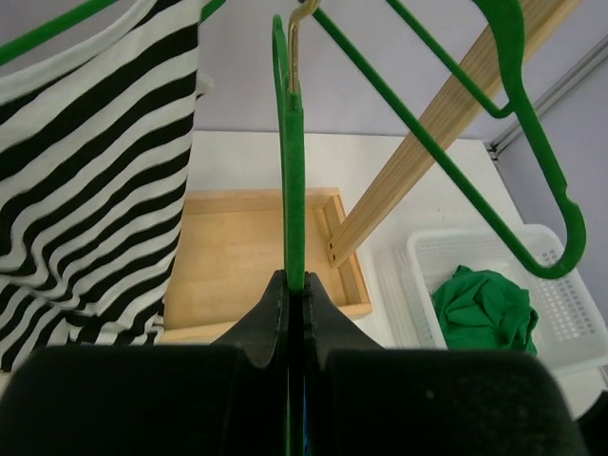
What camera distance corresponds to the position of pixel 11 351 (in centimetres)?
33.5

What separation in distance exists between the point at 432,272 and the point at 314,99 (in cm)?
40.6

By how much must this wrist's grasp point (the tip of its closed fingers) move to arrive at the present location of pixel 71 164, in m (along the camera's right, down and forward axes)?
(-0.168, -0.068, 0.117)

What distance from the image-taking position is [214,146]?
2.358 feet

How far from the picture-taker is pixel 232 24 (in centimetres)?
54.6

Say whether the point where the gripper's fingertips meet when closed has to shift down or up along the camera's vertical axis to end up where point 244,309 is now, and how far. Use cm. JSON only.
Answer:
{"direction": "down", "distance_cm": 10.4}

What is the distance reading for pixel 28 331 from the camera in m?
0.345

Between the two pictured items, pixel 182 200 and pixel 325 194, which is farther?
pixel 325 194

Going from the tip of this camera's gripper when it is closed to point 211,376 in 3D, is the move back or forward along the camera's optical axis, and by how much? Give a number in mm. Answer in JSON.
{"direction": "back", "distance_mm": 117}

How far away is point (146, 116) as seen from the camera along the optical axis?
1.055ft

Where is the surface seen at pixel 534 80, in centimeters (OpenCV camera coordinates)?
(50.5, -33.3, 80.7)

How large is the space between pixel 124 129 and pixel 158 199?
10.3 centimetres

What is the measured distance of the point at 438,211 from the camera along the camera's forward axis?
805 millimetres

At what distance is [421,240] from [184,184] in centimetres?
40.4

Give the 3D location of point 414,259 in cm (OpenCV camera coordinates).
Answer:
(17.7, 4.6, 60.0)

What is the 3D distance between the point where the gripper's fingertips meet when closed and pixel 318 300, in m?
0.042

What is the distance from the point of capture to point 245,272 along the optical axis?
0.613 meters

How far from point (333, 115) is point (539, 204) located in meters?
0.560

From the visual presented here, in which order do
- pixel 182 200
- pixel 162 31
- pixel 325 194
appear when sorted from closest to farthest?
pixel 162 31 < pixel 182 200 < pixel 325 194

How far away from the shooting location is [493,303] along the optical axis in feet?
2.006

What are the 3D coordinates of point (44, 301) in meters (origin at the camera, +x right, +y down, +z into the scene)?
(-0.248, 0.067, 0.347)

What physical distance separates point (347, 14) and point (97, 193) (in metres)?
0.466

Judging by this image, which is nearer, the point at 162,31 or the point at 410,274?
the point at 162,31

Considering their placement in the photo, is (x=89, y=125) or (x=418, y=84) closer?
(x=89, y=125)

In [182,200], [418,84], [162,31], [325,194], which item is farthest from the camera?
[418,84]

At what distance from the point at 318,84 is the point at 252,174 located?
0.209m

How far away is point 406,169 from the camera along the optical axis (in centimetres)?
43.4
